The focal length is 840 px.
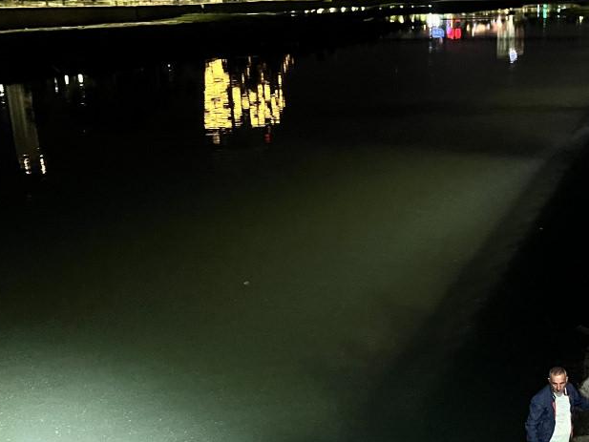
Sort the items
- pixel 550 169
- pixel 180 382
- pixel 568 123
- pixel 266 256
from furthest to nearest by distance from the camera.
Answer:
pixel 568 123 → pixel 550 169 → pixel 266 256 → pixel 180 382

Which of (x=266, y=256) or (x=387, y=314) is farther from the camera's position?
(x=266, y=256)

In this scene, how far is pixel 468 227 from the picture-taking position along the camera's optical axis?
2440 cm

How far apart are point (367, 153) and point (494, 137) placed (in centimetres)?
694

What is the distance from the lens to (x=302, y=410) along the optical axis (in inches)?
520

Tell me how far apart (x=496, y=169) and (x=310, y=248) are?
1275cm

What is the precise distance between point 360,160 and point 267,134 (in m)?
7.97

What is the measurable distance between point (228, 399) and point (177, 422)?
3.51 ft

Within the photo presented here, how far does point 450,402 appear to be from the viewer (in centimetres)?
1318

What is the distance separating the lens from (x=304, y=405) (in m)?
13.4

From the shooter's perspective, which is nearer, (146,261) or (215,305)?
(215,305)

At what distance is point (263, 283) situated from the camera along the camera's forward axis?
19993 millimetres

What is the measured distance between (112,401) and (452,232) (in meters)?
12.8

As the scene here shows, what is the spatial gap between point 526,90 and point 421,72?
12861mm

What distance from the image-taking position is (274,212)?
26.8 meters

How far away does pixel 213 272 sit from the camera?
69.3ft

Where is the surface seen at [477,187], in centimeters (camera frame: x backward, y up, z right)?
(-2972, 122, 656)

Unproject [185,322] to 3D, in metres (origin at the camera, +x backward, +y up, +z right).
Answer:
(-17.60, -2.10, -2.22)

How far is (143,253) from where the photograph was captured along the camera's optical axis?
23176 mm

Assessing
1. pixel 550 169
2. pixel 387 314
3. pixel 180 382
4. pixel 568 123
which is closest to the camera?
pixel 180 382

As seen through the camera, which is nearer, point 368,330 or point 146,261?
point 368,330

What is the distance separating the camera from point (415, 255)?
21.9 m

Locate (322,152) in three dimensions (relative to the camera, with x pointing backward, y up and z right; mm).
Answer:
(-36605, 2914, 1238)
